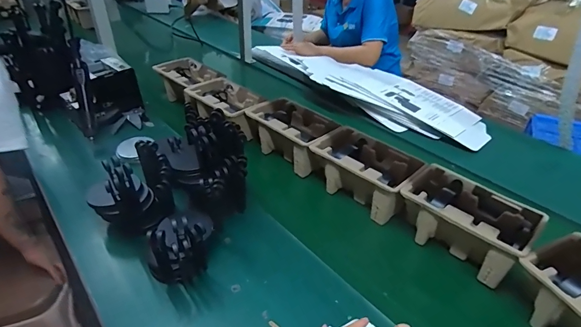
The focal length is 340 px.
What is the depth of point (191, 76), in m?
1.078
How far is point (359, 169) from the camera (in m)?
0.737
